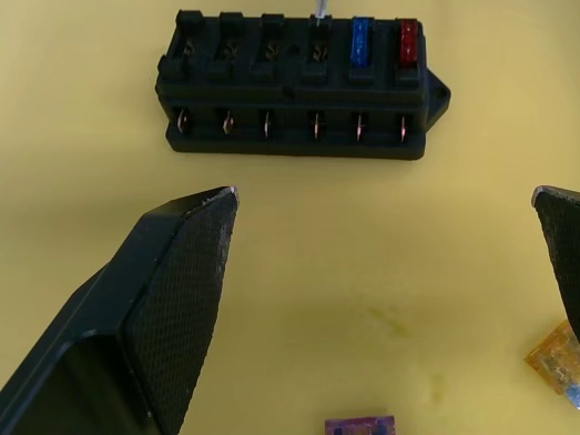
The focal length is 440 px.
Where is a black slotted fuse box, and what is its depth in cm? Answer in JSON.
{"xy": [268, 84], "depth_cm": 14.2}
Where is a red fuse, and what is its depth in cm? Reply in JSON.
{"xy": [408, 24], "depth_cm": 14.7}
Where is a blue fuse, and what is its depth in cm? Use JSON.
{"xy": [362, 23], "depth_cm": 14.8}
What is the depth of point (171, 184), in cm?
15.6
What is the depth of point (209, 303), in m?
0.08
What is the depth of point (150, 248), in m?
0.07
